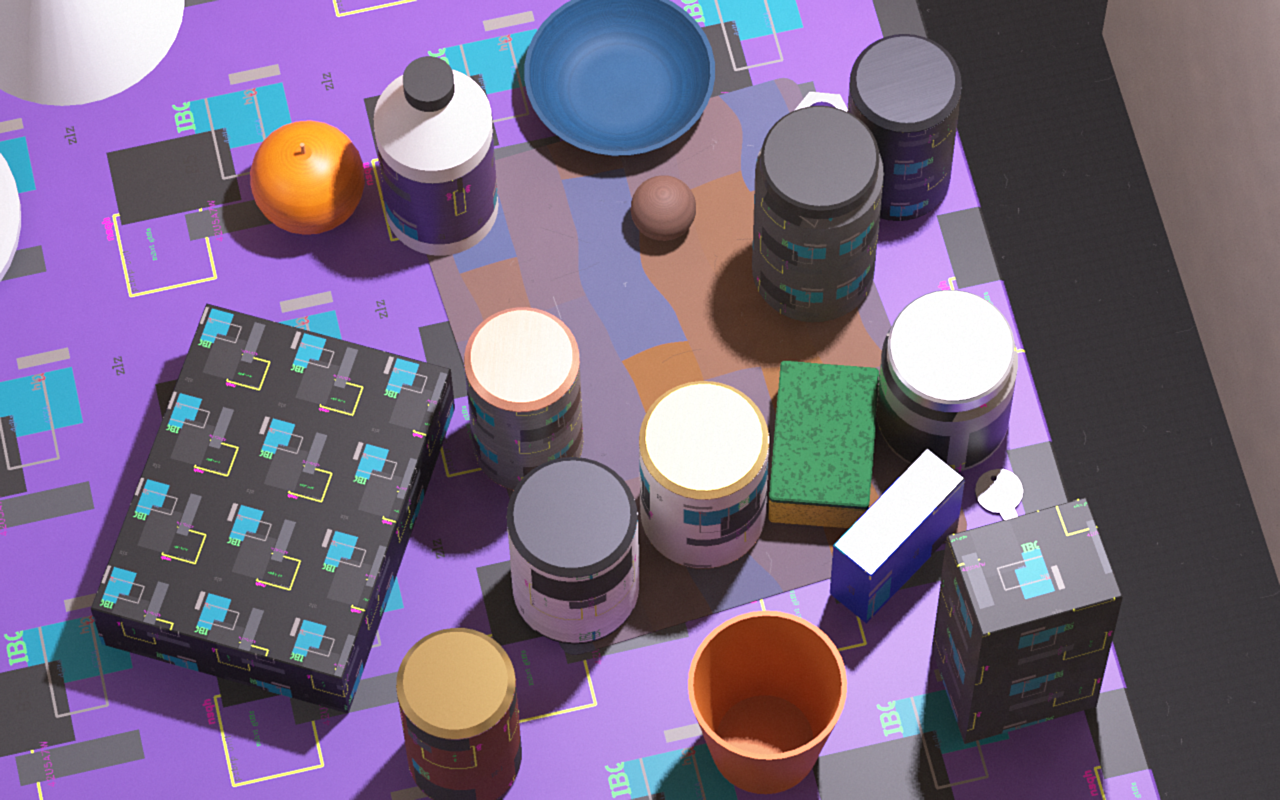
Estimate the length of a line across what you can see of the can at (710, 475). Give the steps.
Real size ≈ 7.2 cm
Edges: (640, 475), (766, 475)
Size in the image = 766 − 640 = 126 px
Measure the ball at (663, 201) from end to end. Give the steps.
Real size ≈ 3.9 cm
Edges: (663, 175), (663, 240)
Size in the image = 240 − 175 = 65 px
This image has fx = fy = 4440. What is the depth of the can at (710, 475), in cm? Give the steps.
Distance = focal length × real size / size in the image = 4440 × 7.2 / 126 = 253.7 cm
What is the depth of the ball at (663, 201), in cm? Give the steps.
Distance = focal length × real size / size in the image = 4440 × 3.9 / 65 = 266.4 cm
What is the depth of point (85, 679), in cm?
258.8
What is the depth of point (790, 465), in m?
2.601
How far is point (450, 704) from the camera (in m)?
2.449
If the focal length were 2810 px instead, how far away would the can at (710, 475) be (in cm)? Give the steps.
Distance = focal length × real size / size in the image = 2810 × 7.2 / 126 = 160.6 cm
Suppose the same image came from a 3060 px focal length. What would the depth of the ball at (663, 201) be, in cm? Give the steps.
Distance = focal length × real size / size in the image = 3060 × 3.9 / 65 = 183.6 cm
